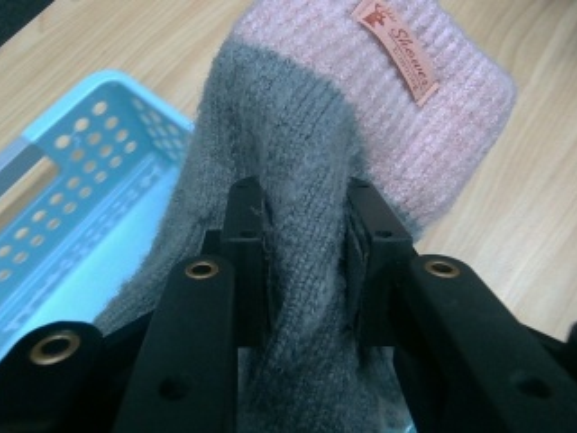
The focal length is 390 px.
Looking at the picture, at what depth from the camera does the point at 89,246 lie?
0.28 metres

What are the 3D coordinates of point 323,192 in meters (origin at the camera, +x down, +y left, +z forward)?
(-0.006, -0.008, 0.095)

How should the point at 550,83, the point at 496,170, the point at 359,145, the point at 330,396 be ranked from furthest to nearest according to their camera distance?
the point at 550,83 → the point at 496,170 → the point at 359,145 → the point at 330,396

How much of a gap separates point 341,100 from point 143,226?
224 mm

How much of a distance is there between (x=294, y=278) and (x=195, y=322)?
0.03 meters

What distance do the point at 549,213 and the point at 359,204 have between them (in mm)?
266

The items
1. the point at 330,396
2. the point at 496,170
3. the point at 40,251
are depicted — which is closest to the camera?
the point at 330,396

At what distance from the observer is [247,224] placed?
0.09 metres

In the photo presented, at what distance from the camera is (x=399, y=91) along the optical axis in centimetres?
11.5

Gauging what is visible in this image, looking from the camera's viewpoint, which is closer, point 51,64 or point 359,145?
point 359,145

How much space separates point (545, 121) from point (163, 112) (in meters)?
0.29

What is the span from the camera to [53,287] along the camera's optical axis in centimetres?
27.1

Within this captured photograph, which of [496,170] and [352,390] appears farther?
[496,170]

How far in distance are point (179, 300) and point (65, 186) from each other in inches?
8.92

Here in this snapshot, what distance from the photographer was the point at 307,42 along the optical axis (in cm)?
10.6

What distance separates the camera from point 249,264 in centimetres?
8.1

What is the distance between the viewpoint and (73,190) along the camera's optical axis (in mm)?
257

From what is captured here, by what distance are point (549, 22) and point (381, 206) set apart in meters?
0.37

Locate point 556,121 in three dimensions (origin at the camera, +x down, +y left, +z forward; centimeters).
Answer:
(-7.6, -21.4, 31.8)

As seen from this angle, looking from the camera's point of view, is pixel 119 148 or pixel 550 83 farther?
pixel 550 83

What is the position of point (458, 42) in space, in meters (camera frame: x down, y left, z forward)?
(-0.054, -0.053, 0.124)

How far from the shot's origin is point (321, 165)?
97 millimetres

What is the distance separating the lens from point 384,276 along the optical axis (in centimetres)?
8.2
